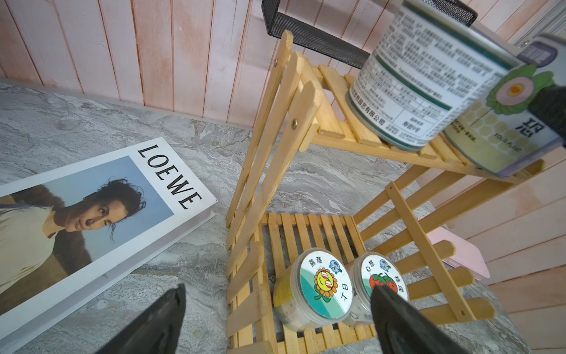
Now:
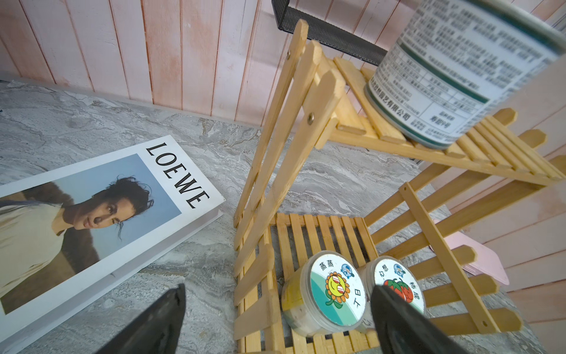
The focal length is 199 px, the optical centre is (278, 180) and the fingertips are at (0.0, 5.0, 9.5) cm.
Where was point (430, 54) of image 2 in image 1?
[400, 67]
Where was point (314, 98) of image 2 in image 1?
[297, 105]
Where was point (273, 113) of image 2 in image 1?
[262, 117]
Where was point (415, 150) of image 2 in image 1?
[391, 152]
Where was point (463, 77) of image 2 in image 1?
[428, 87]
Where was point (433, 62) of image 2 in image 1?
[403, 73]
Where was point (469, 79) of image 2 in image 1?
[433, 89]
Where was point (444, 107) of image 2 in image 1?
[414, 113]
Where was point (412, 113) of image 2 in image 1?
[387, 119]
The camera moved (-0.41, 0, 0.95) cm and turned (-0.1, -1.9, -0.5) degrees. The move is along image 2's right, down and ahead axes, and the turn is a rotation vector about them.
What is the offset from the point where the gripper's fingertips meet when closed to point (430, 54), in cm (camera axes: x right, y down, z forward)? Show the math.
Match in image 1: (400, 67)
Lens distortion: small
Without the rotation = (400, 67) rotated by (0.1, 1.9, 0.5) degrees = (410, 65)
Shift in x = 410 - 430 = -20 px
Pixels from centre = 410 - 278 = 132 px
Depth = (focal length * move right - pixels from centre * move ahead) / shift = (199 * (-0.41) - 132 * 0.95) / (-20) = (-81.59 - 125.4) / (-20) = -206.99 / (-20) = 10.3 cm
Right of the camera: about 7.9 cm
Down from the camera: about -6.1 cm
Offset = (right, down, depth) - fingertips = (7.9, -6.1, 10.3) - (0.0, 5.0, 9.5) = (7.9, -11.1, 0.8) cm
Would the fingertips close on that exact spot? no
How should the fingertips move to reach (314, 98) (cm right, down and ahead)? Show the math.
Match in image 1: (297, 105)
Lens distortion: small
Without the rotation = (297, 105) rotated by (0.1, 1.9, 0.5) degrees = (304, 105)
Shift in x = 304 - 314 = -10 px
Pixels from centre = 304 - 278 = 26 px
Depth = (focal length * move right - pixels from centre * move ahead) / shift = (199 * (-0.41) - 26 * 0.95) / (-10) = (-81.59 - 24.7) / (-10) = -106.29 / (-10) = 10.6 cm
Right of the camera: about 1.9 cm
Down from the camera: about -4.1 cm
Offset = (right, down, depth) - fingertips = (1.9, -4.1, 10.6) - (0.0, 5.0, 9.5) = (1.9, -9.1, 1.1) cm
Would the fingertips close on that exact spot? no
